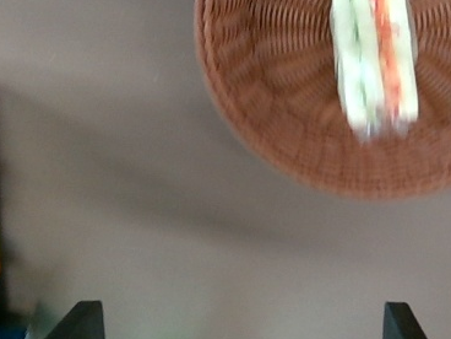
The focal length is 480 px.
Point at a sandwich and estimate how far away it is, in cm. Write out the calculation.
Pixel: (373, 30)
Opposite edges: (332, 37), (410, 28)
Apparent size = sqrt((410 - 332)**2 + (37 - 28)**2) = 79 px
Physical size ~ 5.4 cm
Distance from the camera = focal length * physical size / apparent size = 480 * 5.4 / 79 = 32.8 cm
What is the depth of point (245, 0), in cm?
40.0
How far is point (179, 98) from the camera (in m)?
0.469
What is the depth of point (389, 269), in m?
0.536
